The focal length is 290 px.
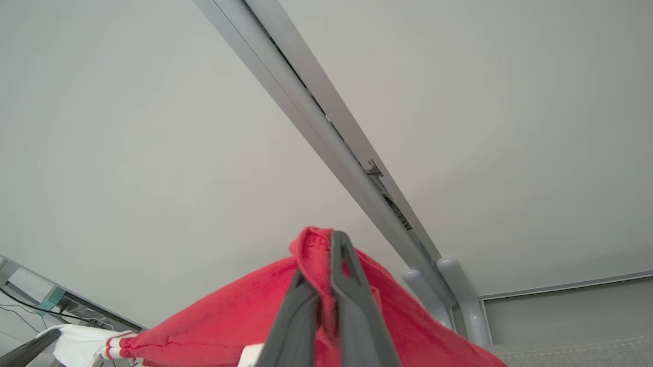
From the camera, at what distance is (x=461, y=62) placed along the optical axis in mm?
280

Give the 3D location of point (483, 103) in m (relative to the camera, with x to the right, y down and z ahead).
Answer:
(0.157, -0.080, 0.298)

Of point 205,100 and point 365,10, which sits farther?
point 205,100

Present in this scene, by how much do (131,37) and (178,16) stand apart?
0.06m

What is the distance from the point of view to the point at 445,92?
300 millimetres

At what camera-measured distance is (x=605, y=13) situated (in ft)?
0.78

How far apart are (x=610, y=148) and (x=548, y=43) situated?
141 mm

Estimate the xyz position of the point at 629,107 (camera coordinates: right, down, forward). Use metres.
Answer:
(0.289, -0.073, 0.273)

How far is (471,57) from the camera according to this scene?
0.28 meters

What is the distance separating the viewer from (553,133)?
30.4 centimetres

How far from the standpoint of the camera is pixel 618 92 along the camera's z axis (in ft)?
0.88

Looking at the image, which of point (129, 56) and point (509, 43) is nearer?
point (509, 43)

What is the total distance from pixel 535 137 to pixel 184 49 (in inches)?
14.97

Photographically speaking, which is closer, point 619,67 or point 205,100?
point 619,67

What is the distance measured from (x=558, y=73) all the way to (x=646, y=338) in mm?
257

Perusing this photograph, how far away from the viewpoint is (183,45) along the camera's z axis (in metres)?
0.31

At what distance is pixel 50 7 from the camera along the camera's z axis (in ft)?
1.01
